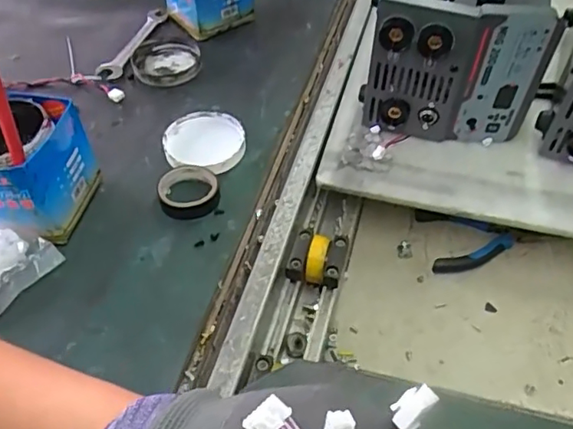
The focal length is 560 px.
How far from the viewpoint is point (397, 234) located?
621mm

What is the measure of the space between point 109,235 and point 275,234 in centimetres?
16.0

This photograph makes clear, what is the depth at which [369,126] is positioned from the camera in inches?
24.60

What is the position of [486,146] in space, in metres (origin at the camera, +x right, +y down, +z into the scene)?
(0.220, -0.074, 0.613)

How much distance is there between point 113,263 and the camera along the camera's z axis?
0.516 meters

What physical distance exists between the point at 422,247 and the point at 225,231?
0.725 ft

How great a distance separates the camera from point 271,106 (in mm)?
654

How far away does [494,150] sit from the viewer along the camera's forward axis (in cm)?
60.9

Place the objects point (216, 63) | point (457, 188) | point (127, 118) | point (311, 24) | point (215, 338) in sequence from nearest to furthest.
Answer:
point (215, 338) → point (457, 188) → point (127, 118) → point (216, 63) → point (311, 24)

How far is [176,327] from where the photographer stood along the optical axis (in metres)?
0.469

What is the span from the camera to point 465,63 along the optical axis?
53.9 centimetres

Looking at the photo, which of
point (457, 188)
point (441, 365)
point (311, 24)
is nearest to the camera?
point (441, 365)

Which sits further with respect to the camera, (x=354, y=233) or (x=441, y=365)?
(x=354, y=233)

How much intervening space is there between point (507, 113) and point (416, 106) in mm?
95

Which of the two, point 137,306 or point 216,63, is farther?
point 216,63

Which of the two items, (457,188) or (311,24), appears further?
(311,24)

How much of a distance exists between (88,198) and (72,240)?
46 millimetres

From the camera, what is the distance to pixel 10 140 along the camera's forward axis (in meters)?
0.456

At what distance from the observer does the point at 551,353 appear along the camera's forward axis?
20.73 inches

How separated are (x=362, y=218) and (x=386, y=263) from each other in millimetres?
60

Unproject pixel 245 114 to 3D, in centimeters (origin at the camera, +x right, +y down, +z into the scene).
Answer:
(-4.8, -11.5, 64.3)

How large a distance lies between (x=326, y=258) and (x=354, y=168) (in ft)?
0.371

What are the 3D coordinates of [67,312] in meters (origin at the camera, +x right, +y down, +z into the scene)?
(-0.189, 0.085, 0.483)
